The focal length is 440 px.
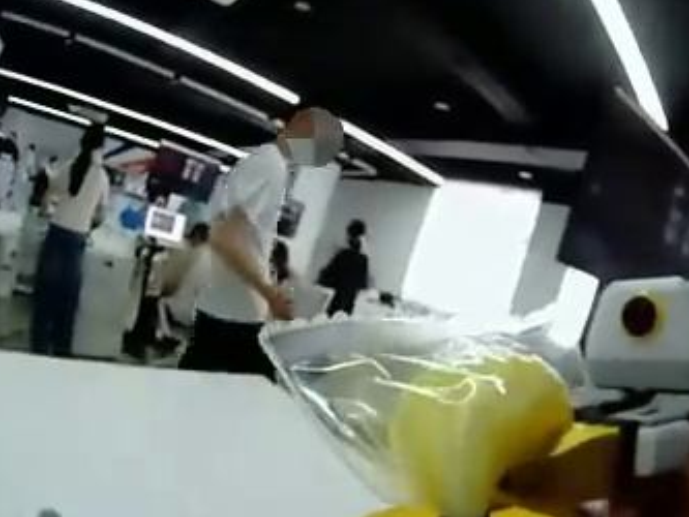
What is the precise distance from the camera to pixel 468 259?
196.22 inches

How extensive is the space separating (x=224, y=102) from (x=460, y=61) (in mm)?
3235

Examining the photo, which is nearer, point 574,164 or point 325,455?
point 325,455

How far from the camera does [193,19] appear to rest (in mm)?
3264

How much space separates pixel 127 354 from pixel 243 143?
426.5 centimetres

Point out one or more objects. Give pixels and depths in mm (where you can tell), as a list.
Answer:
- clear plastic bag (352,377)
- wall screen (650,203): 663 mm
- white shirt (228,296)

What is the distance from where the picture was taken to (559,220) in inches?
170.80

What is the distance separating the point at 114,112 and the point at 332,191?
12.033ft

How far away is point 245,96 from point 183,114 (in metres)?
1.616

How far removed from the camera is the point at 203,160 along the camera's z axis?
3.207 metres

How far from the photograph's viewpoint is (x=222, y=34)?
3.447 metres

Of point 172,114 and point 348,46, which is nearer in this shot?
point 348,46

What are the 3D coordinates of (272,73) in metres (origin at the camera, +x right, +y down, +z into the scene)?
(-0.806, -1.810, 4.049)

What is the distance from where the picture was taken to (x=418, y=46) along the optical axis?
2918 mm

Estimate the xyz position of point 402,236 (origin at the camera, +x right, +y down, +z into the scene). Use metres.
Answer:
(0.754, -0.282, 5.697)

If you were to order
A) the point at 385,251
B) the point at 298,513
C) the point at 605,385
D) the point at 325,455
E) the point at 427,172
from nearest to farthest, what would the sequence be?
the point at 605,385
the point at 298,513
the point at 325,455
the point at 427,172
the point at 385,251

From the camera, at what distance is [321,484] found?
726mm

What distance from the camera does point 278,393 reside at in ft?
3.721
